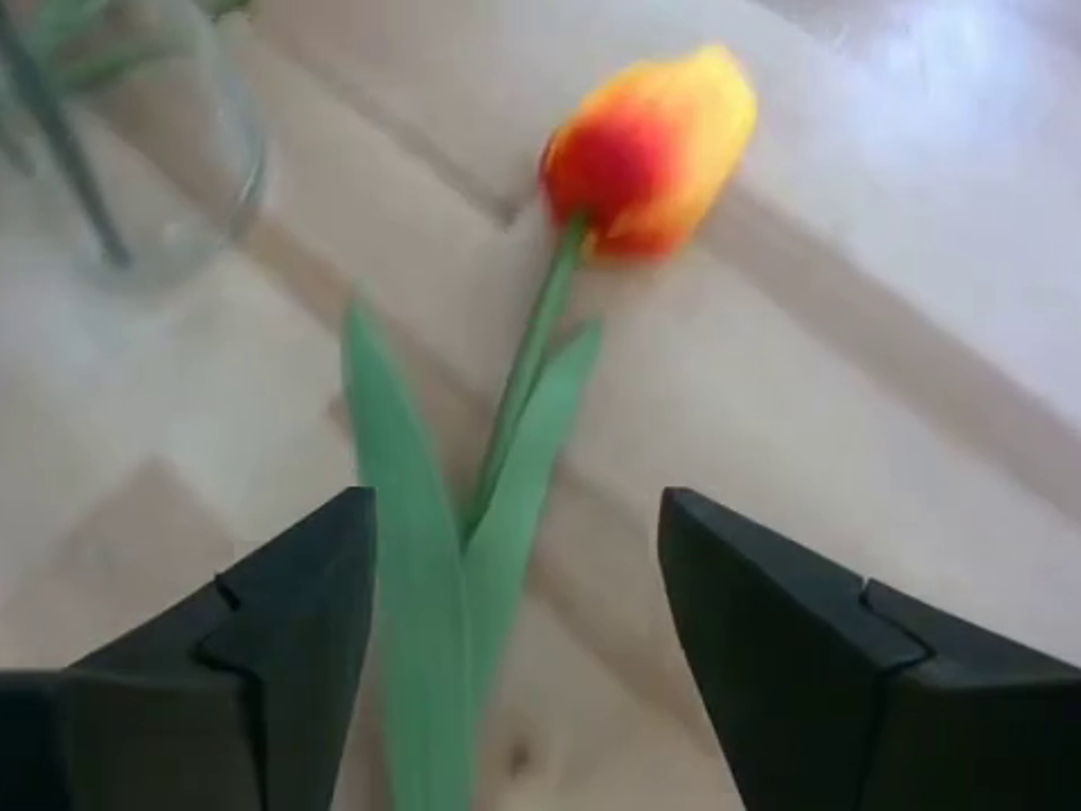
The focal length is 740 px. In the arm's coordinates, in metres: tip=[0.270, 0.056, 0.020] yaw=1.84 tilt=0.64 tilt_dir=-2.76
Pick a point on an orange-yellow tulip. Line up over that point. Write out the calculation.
Orange-yellow tulip: at (649, 145)
Where the gripper would land: (534, 544)
Offset right in the picture ~ 0.024 m
Offset up in the picture ~ 0.072 m
Picture right, in the arm's axes = (cos(yaw), sin(yaw)) = (cos(1.84), sin(1.84)) = (-0.266, 0.964)
Picture up, in the arm's axes = (-sin(yaw), cos(yaw)) = (-0.964, -0.266)
Move = offset right * picture right + offset up * picture up = 0.024 * (-0.266, 0.964) + 0.072 * (-0.964, -0.266) = (-0.076, 0.004) m
Goal = tip + move = (0.270, 0.056) + (-0.076, 0.004) = (0.194, 0.060) m
Length of the move = sqrt((-0.076)**2 + 0.004**2) = 0.076 m
Lined up to begin with (within 0.02 m)? 0.076 >= 0.02, so no
